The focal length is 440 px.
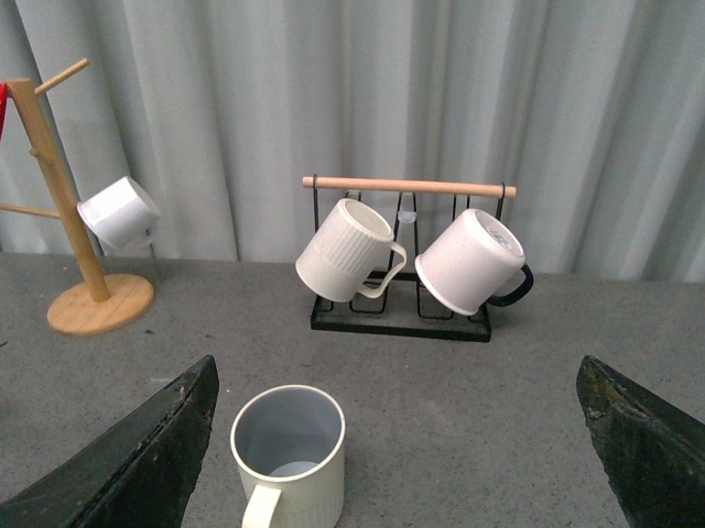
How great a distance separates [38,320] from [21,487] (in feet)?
0.890

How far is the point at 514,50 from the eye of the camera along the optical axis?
0.533 metres

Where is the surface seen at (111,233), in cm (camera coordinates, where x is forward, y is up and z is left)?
(52.3, 4.3, 29.0)

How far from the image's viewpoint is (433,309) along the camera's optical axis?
590mm

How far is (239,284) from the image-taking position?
0.654 m

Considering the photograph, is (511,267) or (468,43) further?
(468,43)

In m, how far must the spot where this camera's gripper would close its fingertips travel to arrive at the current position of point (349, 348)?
0.435

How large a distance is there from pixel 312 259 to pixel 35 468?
0.324m

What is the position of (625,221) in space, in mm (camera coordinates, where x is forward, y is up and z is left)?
(649, 71, -405)

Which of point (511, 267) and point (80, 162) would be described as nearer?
point (511, 267)

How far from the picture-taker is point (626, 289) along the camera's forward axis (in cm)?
64.4

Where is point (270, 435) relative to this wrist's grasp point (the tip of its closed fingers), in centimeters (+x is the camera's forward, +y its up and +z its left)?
(26.2, -11.5, 7.7)

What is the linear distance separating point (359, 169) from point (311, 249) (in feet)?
0.644

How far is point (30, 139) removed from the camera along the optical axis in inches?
18.26

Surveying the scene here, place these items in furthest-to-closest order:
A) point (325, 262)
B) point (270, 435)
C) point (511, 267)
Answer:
point (325, 262)
point (511, 267)
point (270, 435)

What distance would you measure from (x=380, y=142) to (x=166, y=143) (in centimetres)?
29.2

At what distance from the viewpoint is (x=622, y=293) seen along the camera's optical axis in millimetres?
638

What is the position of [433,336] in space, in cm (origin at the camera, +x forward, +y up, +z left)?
(54.4, -8.3, -9.9)

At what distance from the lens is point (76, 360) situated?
20.09 inches

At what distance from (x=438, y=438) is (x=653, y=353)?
0.994 ft

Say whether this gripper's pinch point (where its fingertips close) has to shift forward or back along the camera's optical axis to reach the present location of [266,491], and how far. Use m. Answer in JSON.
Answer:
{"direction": "forward", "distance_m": 0.181}

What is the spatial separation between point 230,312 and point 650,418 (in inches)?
22.01

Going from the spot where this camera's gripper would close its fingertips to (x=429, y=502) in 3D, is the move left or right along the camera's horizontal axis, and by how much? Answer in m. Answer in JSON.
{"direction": "right", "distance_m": 0.055}

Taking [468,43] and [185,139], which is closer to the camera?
[468,43]

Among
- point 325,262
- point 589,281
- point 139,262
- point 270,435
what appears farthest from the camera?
point 139,262

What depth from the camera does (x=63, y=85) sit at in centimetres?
56.0

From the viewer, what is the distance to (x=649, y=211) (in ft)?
2.025
